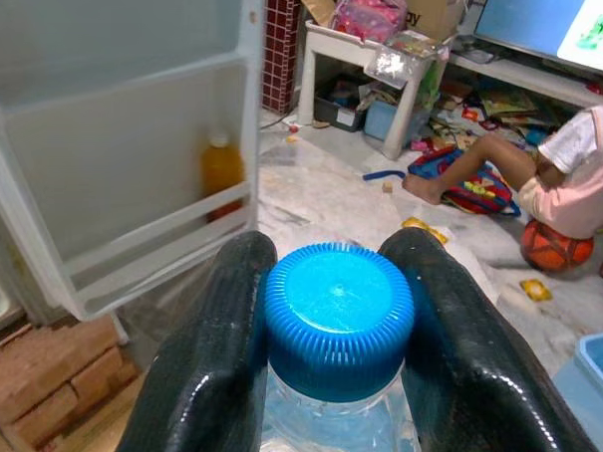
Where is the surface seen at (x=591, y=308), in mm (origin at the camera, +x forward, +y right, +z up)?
(1124, 820, -233)

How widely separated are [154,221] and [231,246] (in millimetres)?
606

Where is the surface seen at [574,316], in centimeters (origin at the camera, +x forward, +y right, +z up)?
(109.6, 75.2, -24.9)

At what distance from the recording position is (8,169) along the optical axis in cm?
40.9

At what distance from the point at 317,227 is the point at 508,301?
583 millimetres

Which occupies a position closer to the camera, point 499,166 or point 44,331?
point 44,331

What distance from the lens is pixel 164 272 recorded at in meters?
0.645

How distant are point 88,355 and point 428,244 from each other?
76.9cm

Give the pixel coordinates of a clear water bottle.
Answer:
[332,427]

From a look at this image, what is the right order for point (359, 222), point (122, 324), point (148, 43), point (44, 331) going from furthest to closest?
point (359, 222)
point (122, 324)
point (44, 331)
point (148, 43)

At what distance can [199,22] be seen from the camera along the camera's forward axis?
20.74 inches

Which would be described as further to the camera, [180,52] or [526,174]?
[526,174]

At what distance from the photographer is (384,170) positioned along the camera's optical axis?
59.71 inches

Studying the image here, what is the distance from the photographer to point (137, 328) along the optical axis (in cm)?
91.2

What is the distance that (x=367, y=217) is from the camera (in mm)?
1309

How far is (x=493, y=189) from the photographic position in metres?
1.442

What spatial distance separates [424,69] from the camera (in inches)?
53.62

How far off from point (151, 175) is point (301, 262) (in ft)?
1.923
